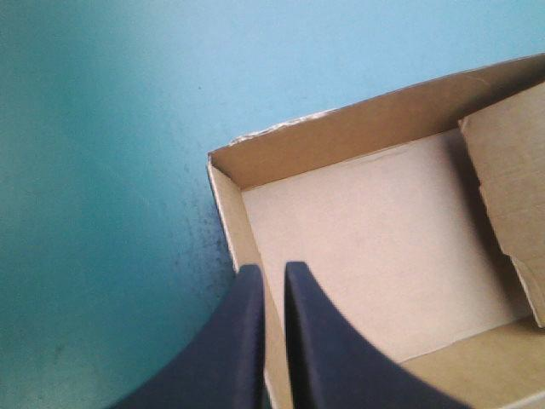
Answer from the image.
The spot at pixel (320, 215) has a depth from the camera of 14.6in.
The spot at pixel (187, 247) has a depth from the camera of 14.5in.
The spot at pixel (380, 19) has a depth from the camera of 16.9in.
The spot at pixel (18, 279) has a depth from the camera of 13.9in.
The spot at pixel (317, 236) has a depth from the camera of 14.5in.
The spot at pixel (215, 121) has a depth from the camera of 15.5in.
